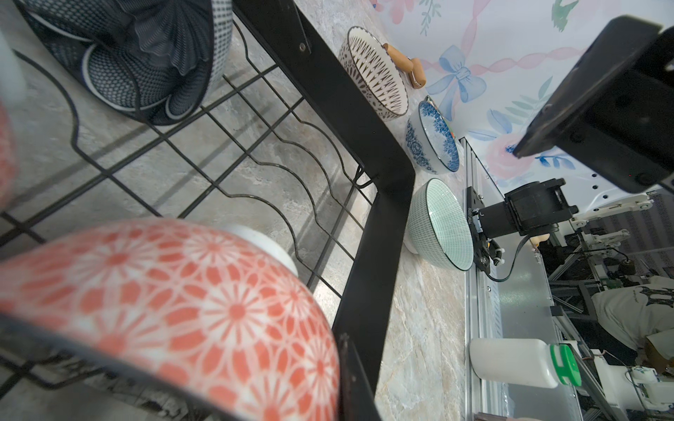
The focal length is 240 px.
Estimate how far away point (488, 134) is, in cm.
67.6
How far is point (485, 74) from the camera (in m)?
0.591
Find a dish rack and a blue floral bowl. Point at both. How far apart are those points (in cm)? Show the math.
Dish rack: pixel (305, 66), depth ≈ 22.3 cm
Blue floral bowl: pixel (424, 142), depth ≈ 34.3 cm
Gap in the image plane ≈ 16.4 cm
Depth gap = 34.3 − 22.3 = 12.0 cm
Distance = √(gap in the image plane² + depth gap²) = √(16.4² + 12.0²) = 20.3 cm
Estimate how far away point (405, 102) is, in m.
0.322
